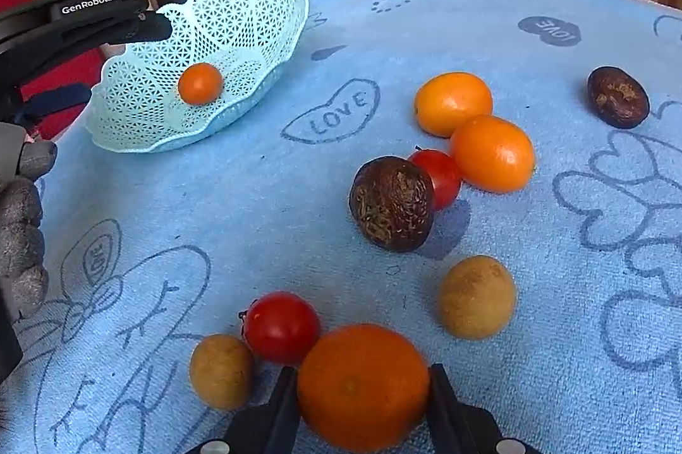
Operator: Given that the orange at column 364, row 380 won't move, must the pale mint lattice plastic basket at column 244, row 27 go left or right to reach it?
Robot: Right.
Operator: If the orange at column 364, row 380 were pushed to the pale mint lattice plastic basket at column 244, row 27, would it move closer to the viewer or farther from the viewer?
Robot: Farther.
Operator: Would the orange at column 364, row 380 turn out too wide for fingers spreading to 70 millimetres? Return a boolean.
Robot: False
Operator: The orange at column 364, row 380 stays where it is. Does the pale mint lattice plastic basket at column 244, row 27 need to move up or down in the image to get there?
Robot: Down.
